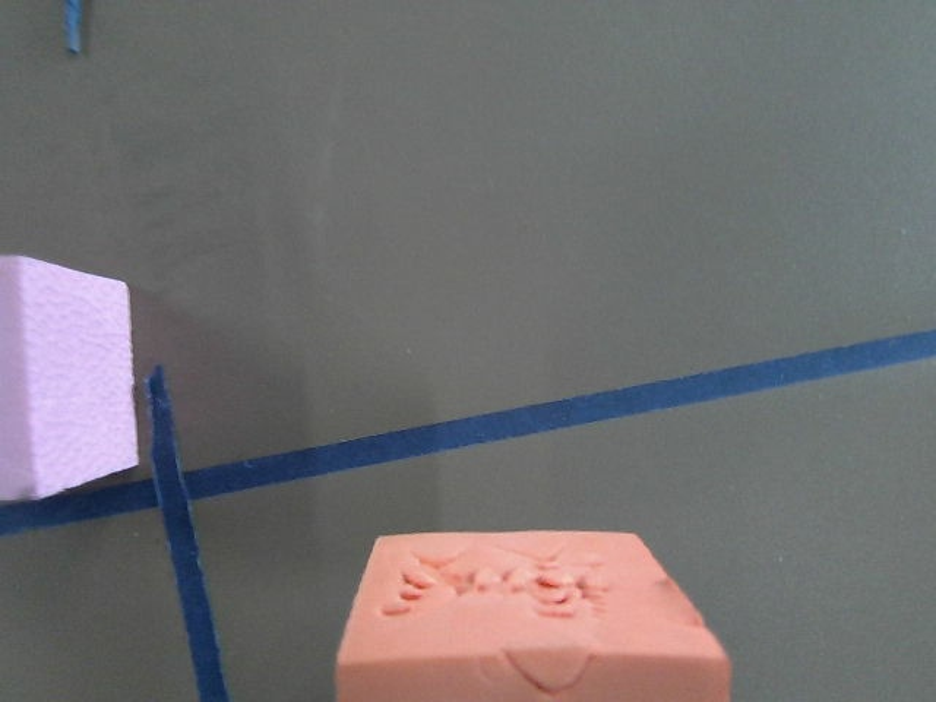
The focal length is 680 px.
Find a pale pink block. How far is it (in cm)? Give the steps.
Position in the image: (66, 357)
Edge pixels: (69, 269), (69, 486)
Apparent size = 486 - 269 = 217 px
Real size: about 5.9 cm
Distance = focal length * real size / apparent size = 680 * 5.9 / 217 = 18.5 cm
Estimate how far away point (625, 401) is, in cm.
23.7
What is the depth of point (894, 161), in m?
0.24
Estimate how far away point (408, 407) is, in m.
0.23
